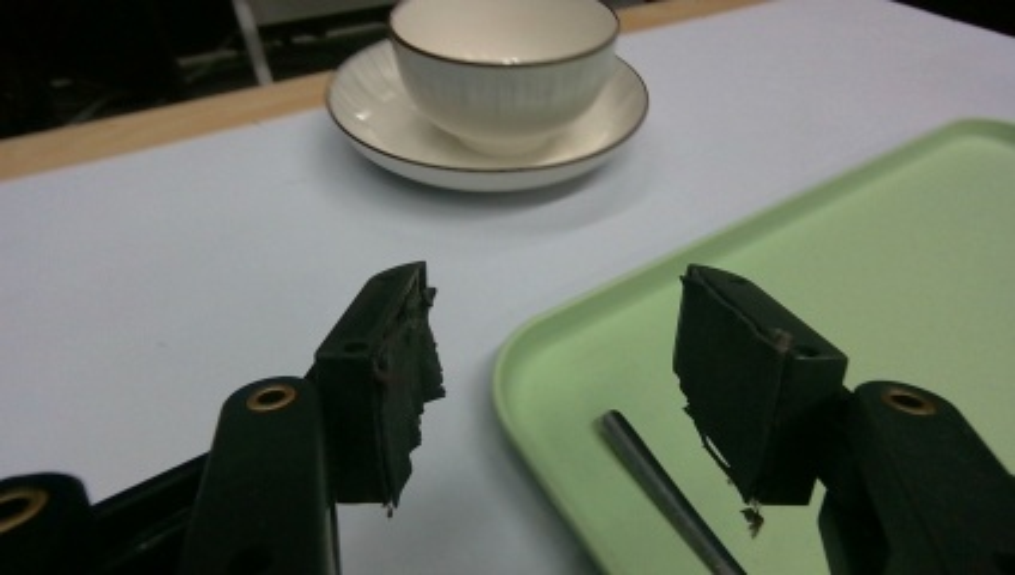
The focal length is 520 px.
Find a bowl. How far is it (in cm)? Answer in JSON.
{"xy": [515, 85], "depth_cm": 22.7}
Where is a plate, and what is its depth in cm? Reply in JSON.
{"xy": [393, 135], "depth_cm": 29.9}
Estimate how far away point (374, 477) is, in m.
0.076
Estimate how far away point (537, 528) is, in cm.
15.6
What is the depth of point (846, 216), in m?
0.262
